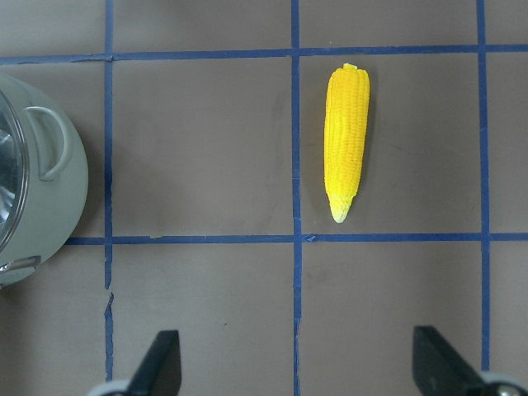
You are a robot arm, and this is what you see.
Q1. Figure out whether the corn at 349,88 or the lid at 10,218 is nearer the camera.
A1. the lid

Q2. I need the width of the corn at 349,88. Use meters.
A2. 0.045 meters

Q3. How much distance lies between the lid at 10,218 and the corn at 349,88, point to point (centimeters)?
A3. 37.1 centimeters

